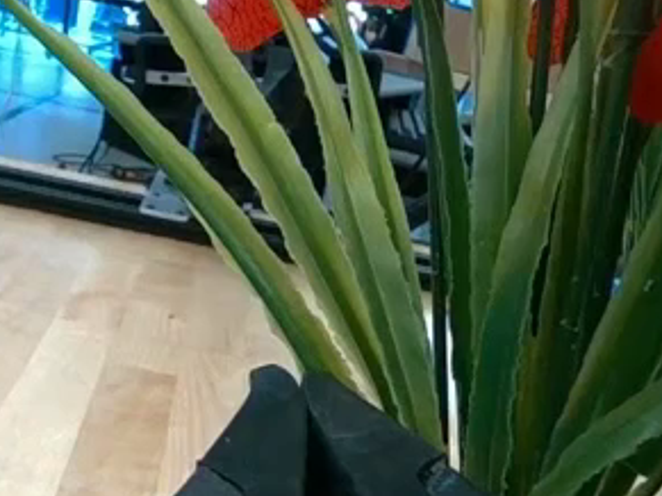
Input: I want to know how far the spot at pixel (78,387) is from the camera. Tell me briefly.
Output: The depth of the spot at pixel (78,387) is 461 mm.
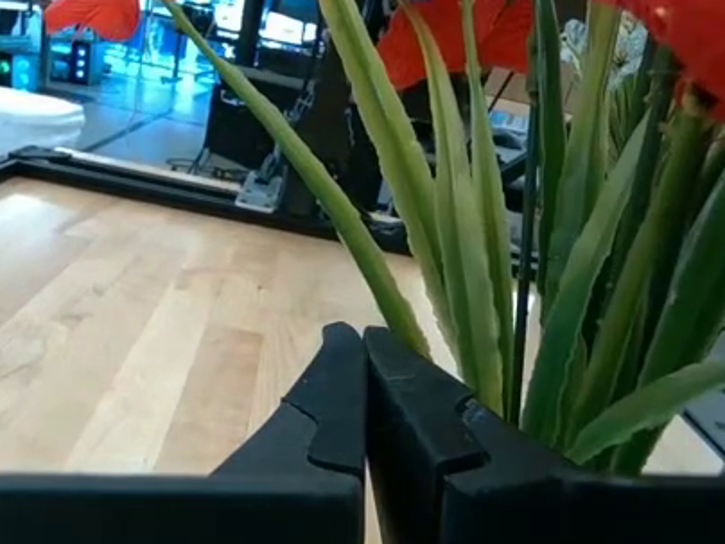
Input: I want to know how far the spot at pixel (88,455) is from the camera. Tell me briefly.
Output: The depth of the spot at pixel (88,455) is 329 mm.
